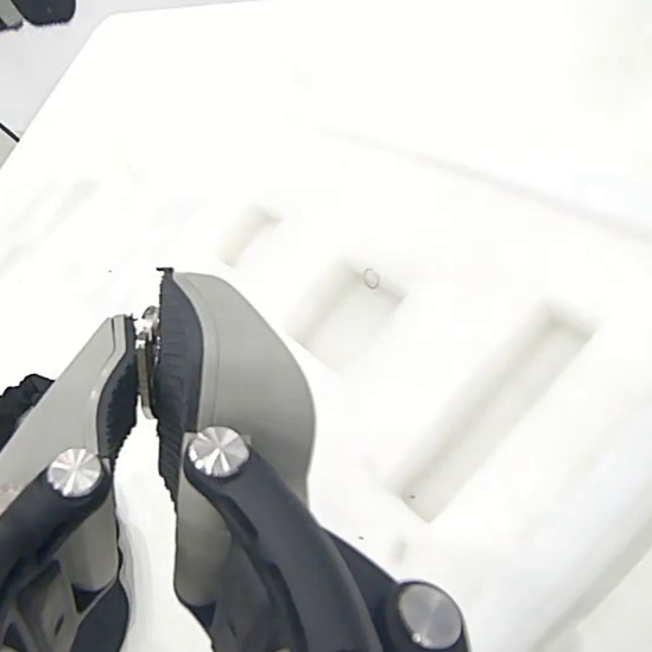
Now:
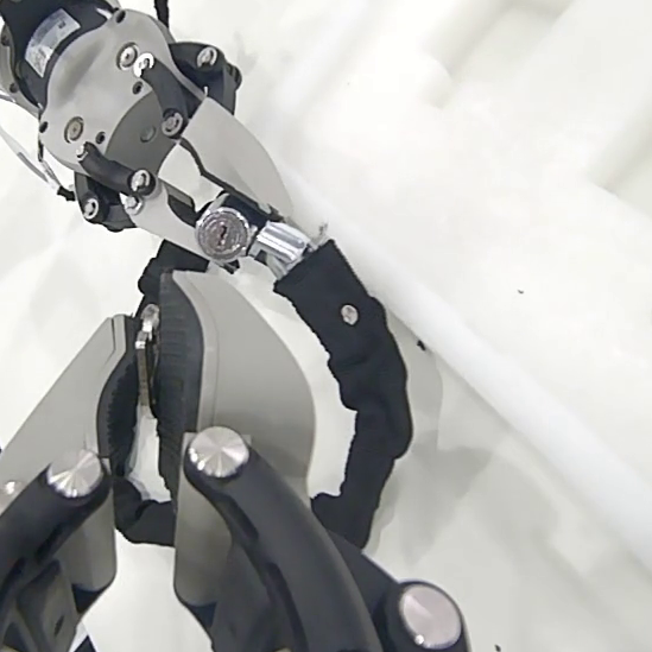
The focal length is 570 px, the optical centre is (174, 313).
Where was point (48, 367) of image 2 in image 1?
out of view
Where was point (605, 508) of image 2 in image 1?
hidden
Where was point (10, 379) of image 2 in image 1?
out of view
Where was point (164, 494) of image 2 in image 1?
hidden
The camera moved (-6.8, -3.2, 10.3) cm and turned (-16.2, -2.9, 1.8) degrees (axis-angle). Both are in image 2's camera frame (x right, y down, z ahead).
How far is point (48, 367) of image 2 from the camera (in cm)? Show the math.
Match in image 1: out of view, so can't triangulate
Estimated depth ≈ 43.1 cm
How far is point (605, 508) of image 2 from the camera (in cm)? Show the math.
Match in image 1: hidden, so can't triangulate
Estimated depth ≈ 16.2 cm
